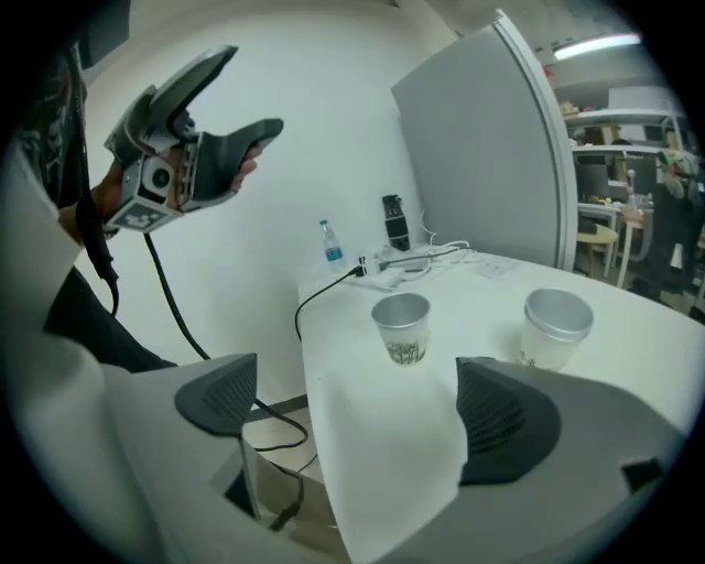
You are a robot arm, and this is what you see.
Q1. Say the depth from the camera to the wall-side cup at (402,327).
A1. 173 millimeters

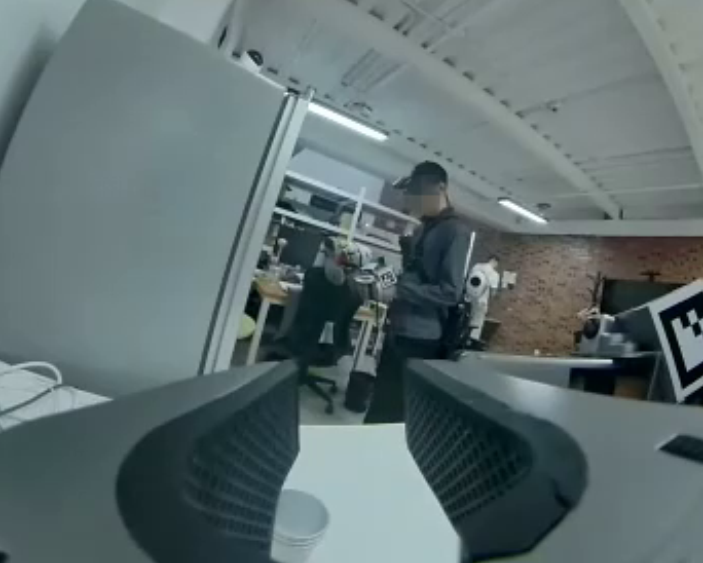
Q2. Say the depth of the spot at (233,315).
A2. 680 millimeters

